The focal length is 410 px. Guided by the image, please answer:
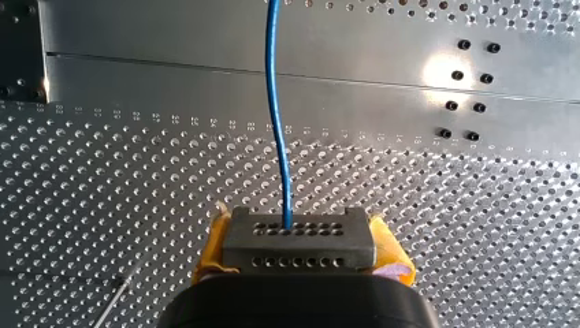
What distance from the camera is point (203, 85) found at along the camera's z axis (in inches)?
16.70

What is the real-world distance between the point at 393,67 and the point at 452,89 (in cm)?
6.7

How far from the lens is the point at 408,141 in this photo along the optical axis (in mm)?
444

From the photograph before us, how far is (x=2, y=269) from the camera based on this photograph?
48.9cm

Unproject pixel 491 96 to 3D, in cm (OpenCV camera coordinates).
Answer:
(20.7, -8.2, 42.9)

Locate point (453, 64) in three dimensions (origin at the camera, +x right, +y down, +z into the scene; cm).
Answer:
(16.4, -11.2, 41.9)

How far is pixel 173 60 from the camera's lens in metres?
0.42

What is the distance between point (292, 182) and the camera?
457 mm

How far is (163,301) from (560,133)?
1.605 ft

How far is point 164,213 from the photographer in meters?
0.47

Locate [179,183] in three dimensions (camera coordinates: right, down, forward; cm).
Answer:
(-12.4, 0.9, 45.7)

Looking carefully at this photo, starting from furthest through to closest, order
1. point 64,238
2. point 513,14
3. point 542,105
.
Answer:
point 64,238, point 542,105, point 513,14

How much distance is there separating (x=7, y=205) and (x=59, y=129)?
0.11 meters

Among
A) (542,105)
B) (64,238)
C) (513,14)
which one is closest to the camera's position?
(513,14)

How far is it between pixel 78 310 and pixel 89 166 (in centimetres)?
19.0

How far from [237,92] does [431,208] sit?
252 mm

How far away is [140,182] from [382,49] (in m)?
0.29

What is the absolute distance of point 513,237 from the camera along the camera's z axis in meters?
0.48

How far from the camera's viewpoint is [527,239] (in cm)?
48.1

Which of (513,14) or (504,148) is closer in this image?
(513,14)

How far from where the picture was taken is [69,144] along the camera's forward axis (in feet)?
1.45

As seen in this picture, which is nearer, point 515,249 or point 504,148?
point 504,148

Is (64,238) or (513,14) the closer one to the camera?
(513,14)
